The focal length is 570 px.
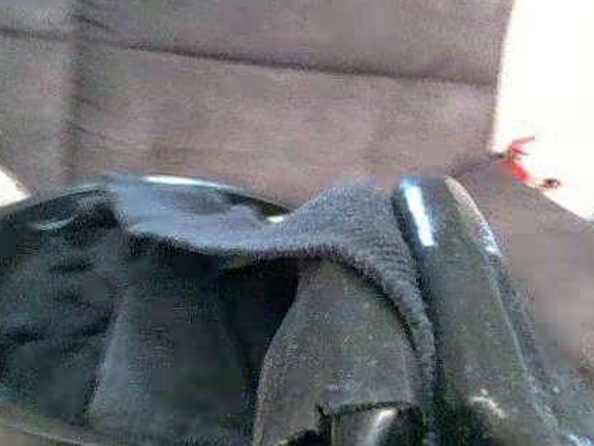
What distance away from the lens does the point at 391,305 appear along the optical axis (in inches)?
2.46

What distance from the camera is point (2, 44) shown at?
0.991 meters

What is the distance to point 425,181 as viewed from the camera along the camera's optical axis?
0.085 meters

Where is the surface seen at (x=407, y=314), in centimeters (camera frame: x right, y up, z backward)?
(1.2, -1.0, -6.1)

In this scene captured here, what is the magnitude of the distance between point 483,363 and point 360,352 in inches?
0.50

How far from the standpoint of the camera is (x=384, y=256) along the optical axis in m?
0.067

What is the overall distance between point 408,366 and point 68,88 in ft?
3.569

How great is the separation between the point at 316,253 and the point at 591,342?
88.1 cm

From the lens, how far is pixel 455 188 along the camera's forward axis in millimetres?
85

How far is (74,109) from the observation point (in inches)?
40.70

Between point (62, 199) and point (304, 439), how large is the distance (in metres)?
0.429

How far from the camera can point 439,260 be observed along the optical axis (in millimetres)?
68

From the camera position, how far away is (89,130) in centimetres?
103.0

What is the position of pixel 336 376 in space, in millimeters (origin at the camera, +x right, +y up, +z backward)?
(4, -15, -57)

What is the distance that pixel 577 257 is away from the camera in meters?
0.914

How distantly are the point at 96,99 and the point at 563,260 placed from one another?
844 millimetres

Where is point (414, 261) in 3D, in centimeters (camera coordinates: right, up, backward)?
(1.4, -0.5, -6.9)
